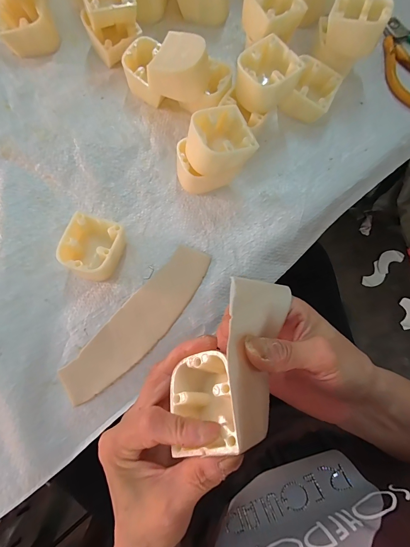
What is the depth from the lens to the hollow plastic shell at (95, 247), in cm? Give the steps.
Opposite edges: (111, 221), (83, 278)
Physical span across the view: about 6.3 cm
Apparent span = sqrt((111 - 83)^2 + (278 - 221)^2) = 64 px
Focal length: about 290 px
Distance from the camera = focal length * physical span / apparent span = 290 * 6.3 / 64 = 28.5 cm
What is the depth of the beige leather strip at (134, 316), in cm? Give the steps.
Opposite edges: (207, 255), (69, 398)
Physical span across the view: about 19.6 cm
Apparent span = sqrt((207 - 69)^2 + (398 - 255)^2) = 199 px
Distance from the camera = focal length * physical span / apparent span = 290 * 19.6 / 199 = 28.6 cm
